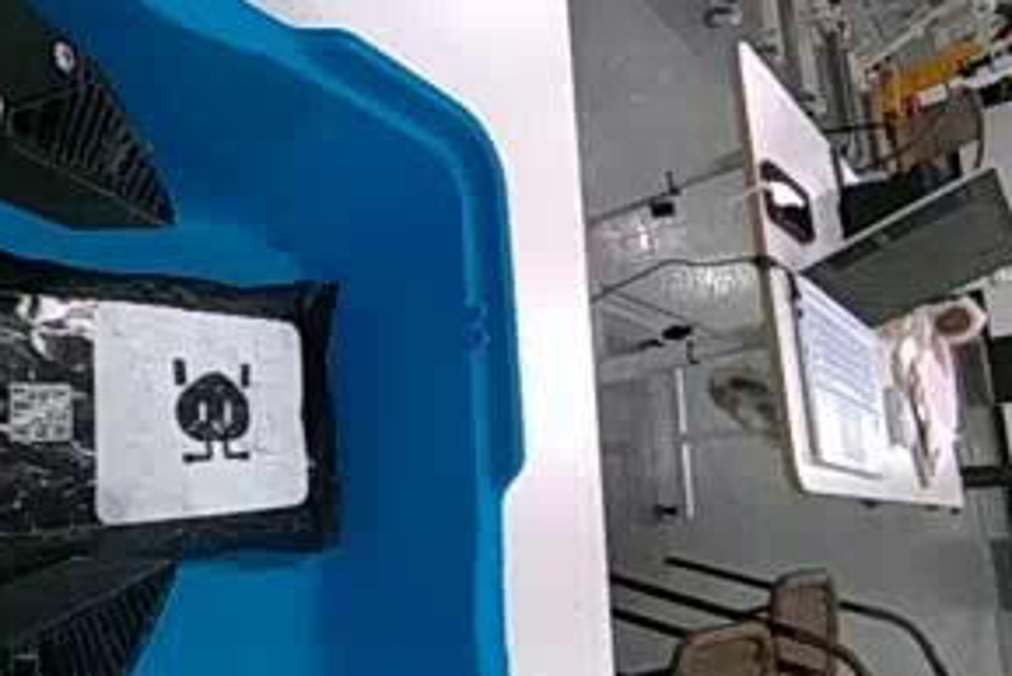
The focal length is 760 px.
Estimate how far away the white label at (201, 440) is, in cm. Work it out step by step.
True size ≈ 5.5 cm
Edge pixels: (201, 313), (201, 516)
Size in the image = 516 − 313 = 203 px
Depth = focal length × true size ÷ size in the image = 760 × 5.5 ÷ 203 = 20.6 cm
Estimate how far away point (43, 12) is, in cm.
17.2
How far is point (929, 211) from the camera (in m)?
0.89
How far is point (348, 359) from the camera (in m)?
0.27
